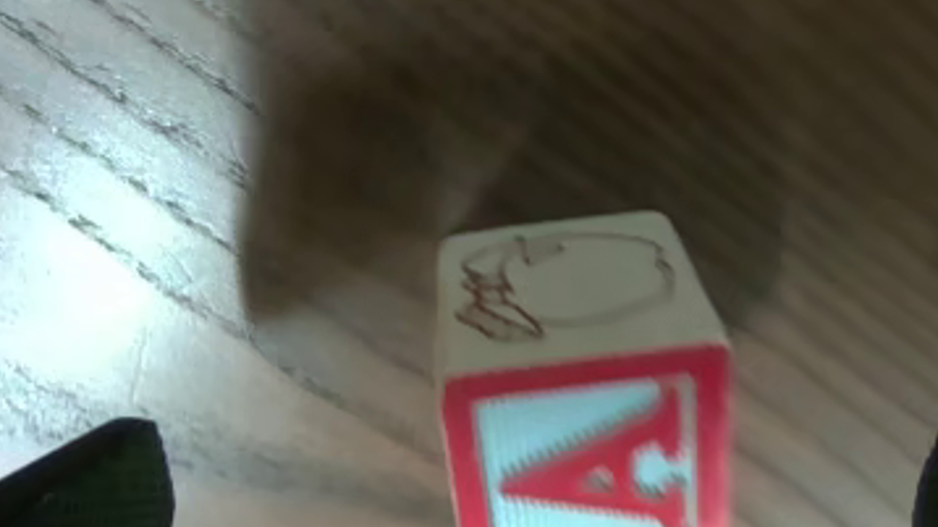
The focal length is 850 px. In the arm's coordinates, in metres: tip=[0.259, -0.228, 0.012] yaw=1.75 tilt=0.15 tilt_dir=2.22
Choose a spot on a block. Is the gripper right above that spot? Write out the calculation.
Block: pixel (577, 326)
Where the gripper would land: (526, 469)
Offset right in the picture ~ 0.005 m
Offset up in the picture ~ 0.018 m
Picture right, in the arm's axes = (cos(yaw), sin(yaw)) = (cos(1.75), sin(1.75)) = (-0.178, 0.984)
Picture up, in the arm's axes = (-sin(yaw), cos(yaw)) = (-0.984, -0.178)
Move = offset right * picture right + offset up * picture up = 0.005 * (-0.178, 0.984) + 0.018 * (-0.984, -0.178) = (-0.019, 0.002) m
New position = tip + move = (0.259, -0.228) + (-0.019, 0.002) = (0.240, -0.226) m
Length of the move = sqrt((-0.019)**2 + 0.002**2) = 0.019 m
Lined up (within 0.02 m)? 0.019 < 0.02, so yes
